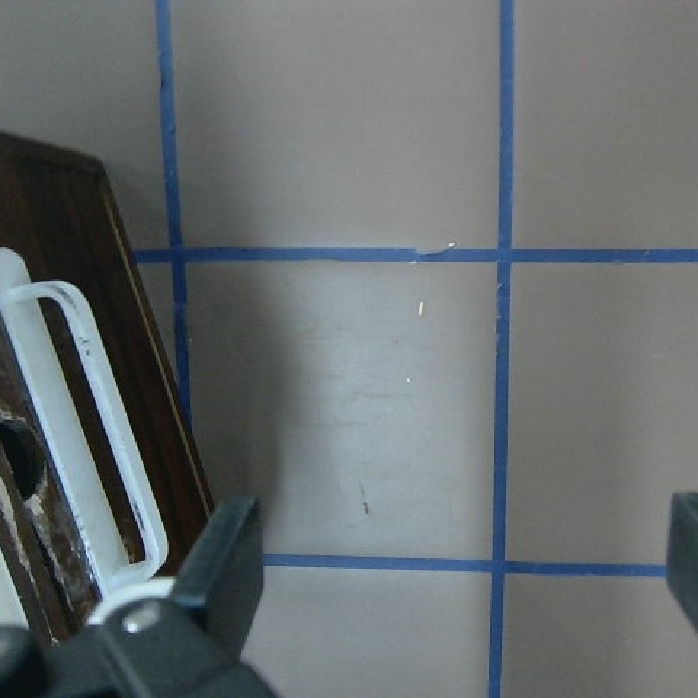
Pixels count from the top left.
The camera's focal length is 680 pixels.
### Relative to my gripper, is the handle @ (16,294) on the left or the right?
I'm going with left.

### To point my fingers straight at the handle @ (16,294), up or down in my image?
Should be up.

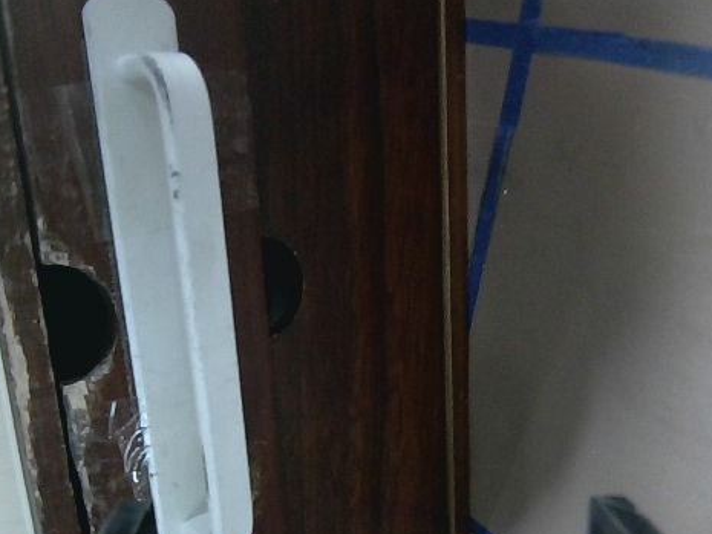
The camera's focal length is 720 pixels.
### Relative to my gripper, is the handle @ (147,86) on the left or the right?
I'm going with left.

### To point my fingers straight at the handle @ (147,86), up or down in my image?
Should be up.

